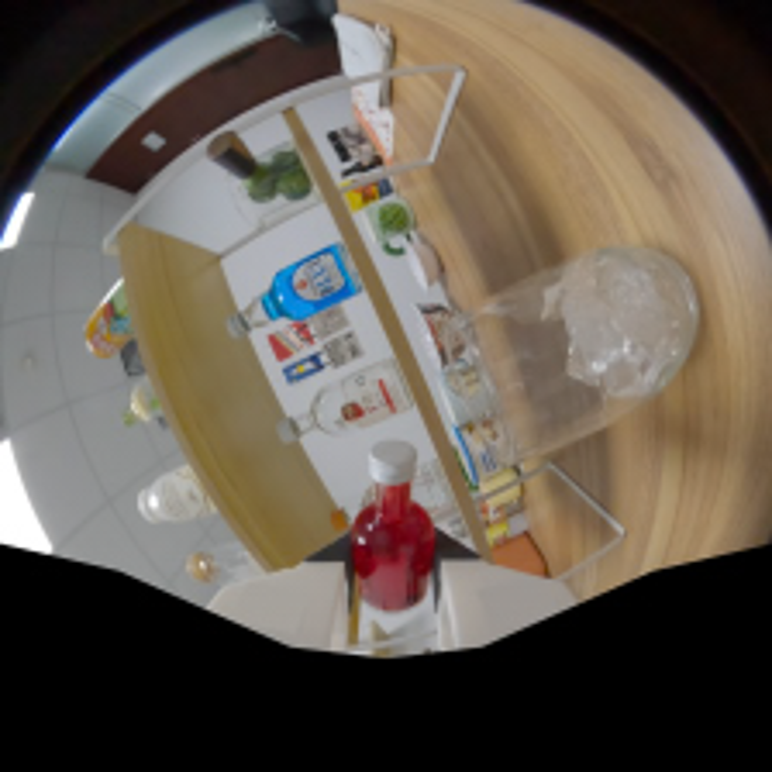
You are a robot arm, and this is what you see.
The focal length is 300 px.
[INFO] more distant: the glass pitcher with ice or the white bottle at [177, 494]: white bottle
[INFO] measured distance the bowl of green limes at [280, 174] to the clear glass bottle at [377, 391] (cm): 16.3
